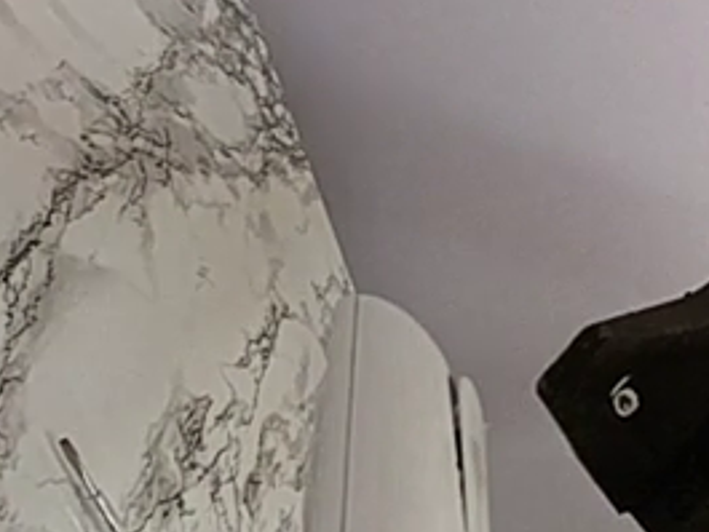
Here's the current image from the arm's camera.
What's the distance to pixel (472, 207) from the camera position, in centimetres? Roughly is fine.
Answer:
70
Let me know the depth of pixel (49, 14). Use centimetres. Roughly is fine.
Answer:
37
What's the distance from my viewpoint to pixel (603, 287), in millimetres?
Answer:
697
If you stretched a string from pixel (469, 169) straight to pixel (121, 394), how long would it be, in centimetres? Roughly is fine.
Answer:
42
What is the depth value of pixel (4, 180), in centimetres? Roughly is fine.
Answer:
31
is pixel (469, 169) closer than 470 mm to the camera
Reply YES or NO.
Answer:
NO.
